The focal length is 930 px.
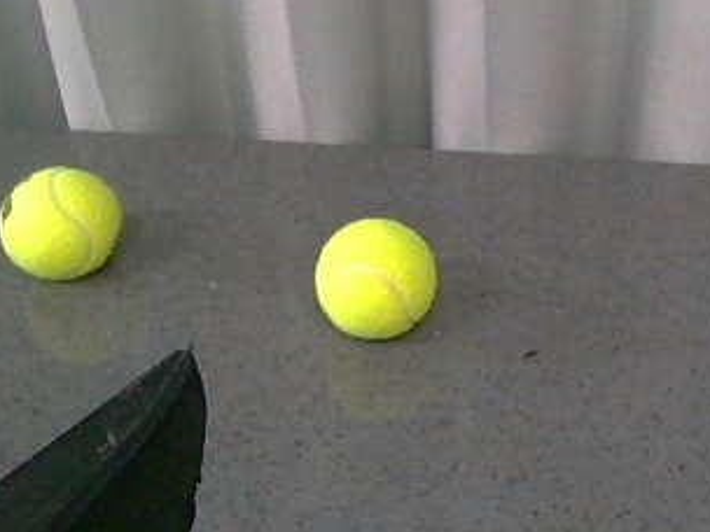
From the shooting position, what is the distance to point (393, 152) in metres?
0.730

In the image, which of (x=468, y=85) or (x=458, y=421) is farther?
(x=468, y=85)

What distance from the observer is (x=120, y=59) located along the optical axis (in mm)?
749

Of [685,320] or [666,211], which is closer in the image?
[685,320]

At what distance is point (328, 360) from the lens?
534 millimetres

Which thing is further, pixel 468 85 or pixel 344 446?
pixel 468 85

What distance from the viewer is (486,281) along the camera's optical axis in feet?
1.912

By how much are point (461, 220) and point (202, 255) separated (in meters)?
0.173

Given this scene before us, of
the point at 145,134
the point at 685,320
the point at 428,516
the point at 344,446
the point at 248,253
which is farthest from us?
the point at 145,134

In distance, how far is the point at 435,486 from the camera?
45.4cm

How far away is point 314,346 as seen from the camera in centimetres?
54.6

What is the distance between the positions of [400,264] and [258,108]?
0.959 ft

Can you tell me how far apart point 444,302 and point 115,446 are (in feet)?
1.595

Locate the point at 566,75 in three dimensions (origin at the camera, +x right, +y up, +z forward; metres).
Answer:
(0.161, 0.145, 0.688)

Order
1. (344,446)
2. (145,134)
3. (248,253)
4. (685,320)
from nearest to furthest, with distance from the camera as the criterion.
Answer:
(344,446) → (685,320) → (248,253) → (145,134)

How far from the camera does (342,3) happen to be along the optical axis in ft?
2.237

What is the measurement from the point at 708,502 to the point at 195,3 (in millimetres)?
534

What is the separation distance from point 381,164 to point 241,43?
5.88 inches

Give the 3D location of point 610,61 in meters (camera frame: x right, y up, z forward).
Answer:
(0.195, 0.157, 0.686)

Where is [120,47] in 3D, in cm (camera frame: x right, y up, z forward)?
(-18.0, 17.1, 74.3)

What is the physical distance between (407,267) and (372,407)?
77mm

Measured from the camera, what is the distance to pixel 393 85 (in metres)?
0.734

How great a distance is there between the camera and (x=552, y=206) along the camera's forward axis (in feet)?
2.134
